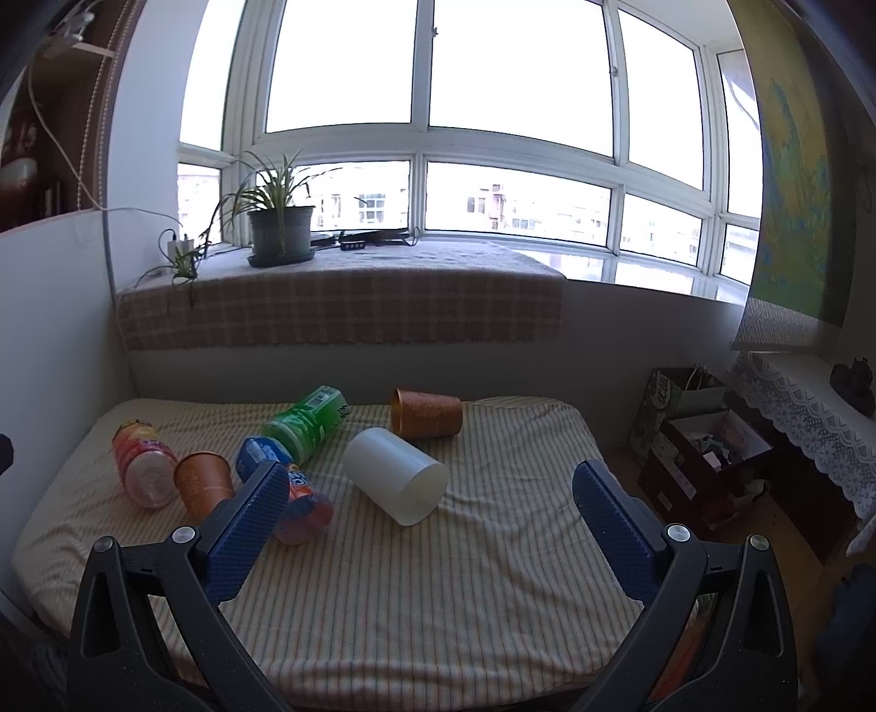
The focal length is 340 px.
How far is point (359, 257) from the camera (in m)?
0.645
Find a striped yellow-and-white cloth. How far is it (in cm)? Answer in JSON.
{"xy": [438, 591], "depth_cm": 24.5}
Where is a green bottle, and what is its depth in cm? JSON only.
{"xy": [307, 421], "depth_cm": 37.3}
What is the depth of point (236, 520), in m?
0.071
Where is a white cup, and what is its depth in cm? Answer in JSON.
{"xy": [395, 475], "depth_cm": 29.3}
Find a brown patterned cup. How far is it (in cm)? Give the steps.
Position in the image: (427, 413)
Edge pixels: (427, 393), (427, 439)
Apparent span = 439 - 393 = 46 px
True span ≈ 5.8 cm
Depth = focal length * true span / apparent span = 340 * 5.8 / 46 = 42.9 cm
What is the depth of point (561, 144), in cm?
111.9
